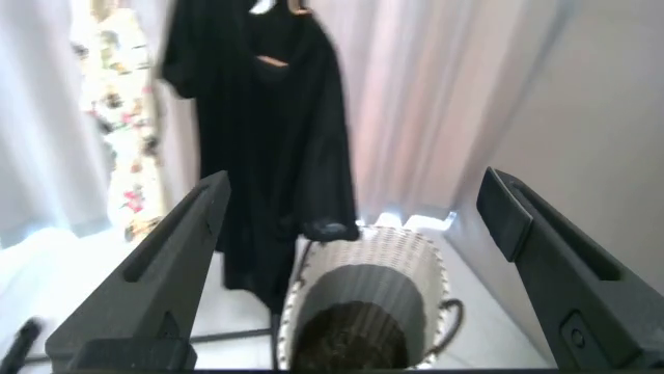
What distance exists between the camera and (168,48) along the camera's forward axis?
56.1 centimetres

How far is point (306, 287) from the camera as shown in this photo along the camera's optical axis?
809mm

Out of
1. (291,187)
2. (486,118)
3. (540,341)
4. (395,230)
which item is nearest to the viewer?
(291,187)

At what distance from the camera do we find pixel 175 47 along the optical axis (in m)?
0.548

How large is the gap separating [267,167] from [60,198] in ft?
3.708

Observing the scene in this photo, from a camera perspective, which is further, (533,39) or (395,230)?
(533,39)

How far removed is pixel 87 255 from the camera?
3.946ft

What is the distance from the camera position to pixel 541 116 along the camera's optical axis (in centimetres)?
122.8

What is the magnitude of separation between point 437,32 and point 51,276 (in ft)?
5.173

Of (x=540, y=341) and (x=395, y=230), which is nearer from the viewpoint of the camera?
(x=395, y=230)

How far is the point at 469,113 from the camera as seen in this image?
143.7cm

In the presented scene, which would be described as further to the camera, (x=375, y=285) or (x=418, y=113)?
(x=418, y=113)

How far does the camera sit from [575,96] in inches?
43.46

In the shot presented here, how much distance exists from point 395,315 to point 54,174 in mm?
1269

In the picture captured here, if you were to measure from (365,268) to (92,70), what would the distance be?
812 mm

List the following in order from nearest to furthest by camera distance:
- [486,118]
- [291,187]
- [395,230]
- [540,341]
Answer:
[291,187] → [395,230] → [540,341] → [486,118]

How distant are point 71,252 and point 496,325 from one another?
1.588 m

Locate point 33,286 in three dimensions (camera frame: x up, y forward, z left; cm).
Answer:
(-32.6, 107.5, 96.5)

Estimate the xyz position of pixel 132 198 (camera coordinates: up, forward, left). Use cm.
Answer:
(-2.3, 61.1, 36.2)

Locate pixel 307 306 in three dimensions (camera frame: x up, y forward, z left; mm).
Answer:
(-323, 898, 58)

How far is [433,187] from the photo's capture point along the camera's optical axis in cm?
167.9

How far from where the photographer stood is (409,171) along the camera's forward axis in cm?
158.2

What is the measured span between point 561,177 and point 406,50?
0.699 metres
